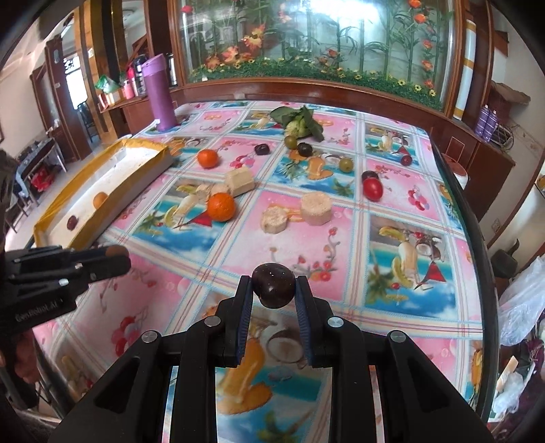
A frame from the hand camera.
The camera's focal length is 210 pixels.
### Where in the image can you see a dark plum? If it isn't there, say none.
x=273, y=285

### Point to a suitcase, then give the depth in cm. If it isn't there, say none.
none

